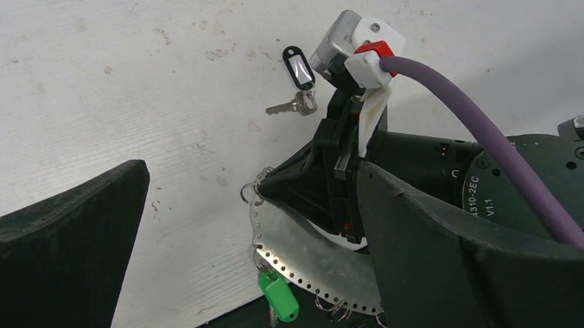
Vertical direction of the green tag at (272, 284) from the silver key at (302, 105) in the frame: down
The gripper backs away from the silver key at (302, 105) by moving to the left.
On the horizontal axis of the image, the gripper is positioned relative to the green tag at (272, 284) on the left.
